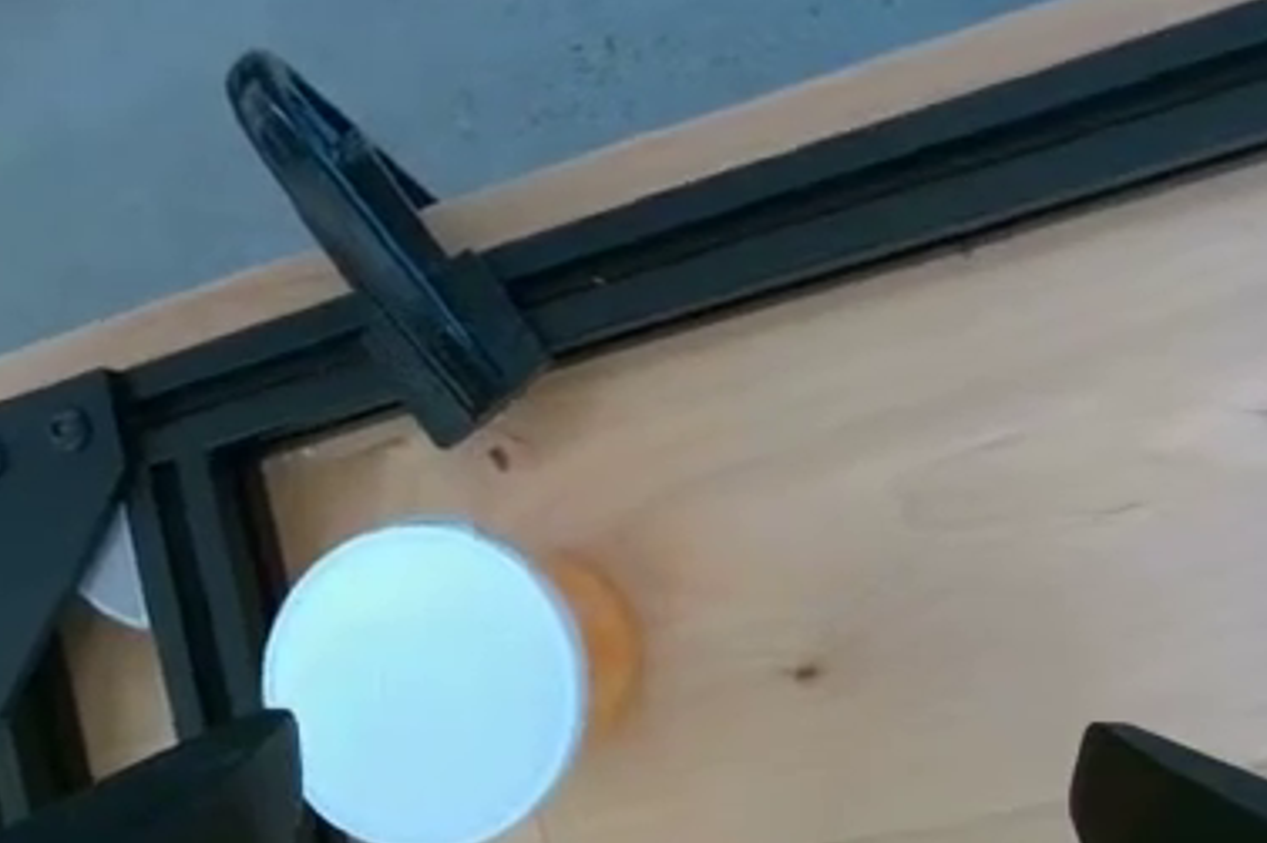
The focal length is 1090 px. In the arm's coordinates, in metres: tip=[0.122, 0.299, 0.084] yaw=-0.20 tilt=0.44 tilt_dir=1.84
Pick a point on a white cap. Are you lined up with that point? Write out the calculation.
White cap: at (428, 659)
Where the gripper would land: (755, 706)
Offset right in the picture ≈ -0.040 m
Offset up in the picture ≈ 0.011 m
Picture right, in the arm's axes = (cos(yaw), sin(yaw)) = (cos(-0.20), sin(-0.20)) = (0.980, -0.199)
Picture up, in the arm's axes = (-sin(yaw), cos(yaw)) = (0.199, 0.980)
Move = offset right · picture right + offset up · picture up = -0.040 · (0.980, -0.199) + 0.011 · (0.199, 0.980) = (-0.037, 0.019) m
Goal = tip + move = (0.122, 0.299) + (-0.037, 0.019) = (0.085, 0.318) m
Length of the move = √((-0.037)² + 0.019²) = 0.042 m
Lined up (within 0.02 m)? 0.042 ≥ 0.02, so no
